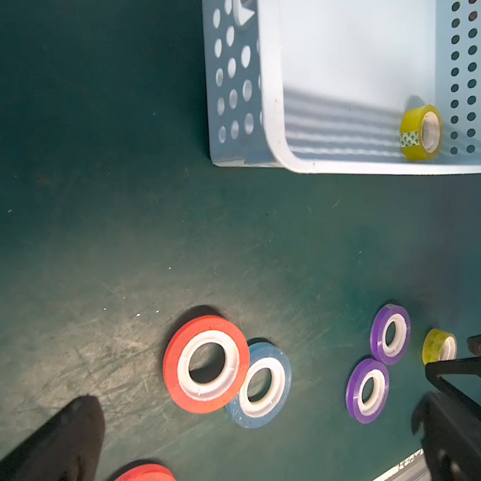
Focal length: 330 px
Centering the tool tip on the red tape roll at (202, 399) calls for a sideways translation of 38 mm left.
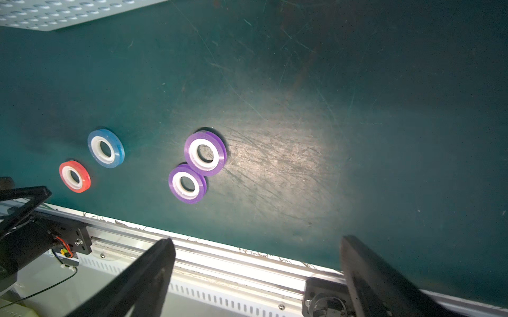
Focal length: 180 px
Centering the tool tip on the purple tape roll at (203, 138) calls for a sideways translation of 60 mm left.
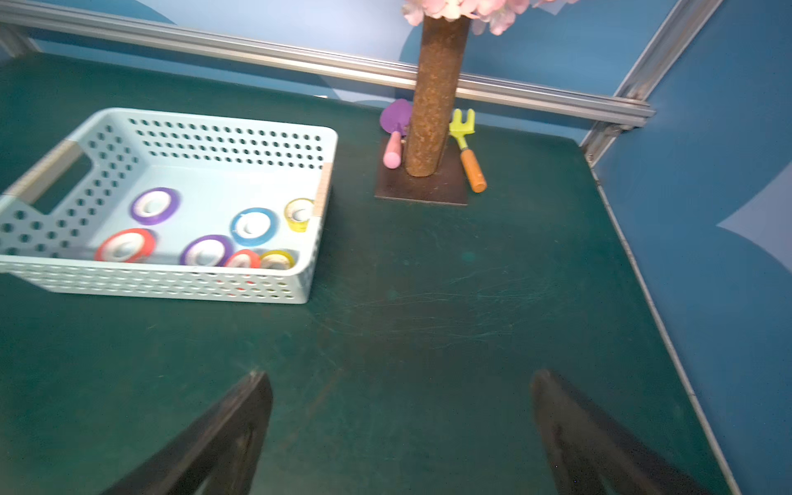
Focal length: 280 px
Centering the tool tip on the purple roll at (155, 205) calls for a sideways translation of 334 mm left.
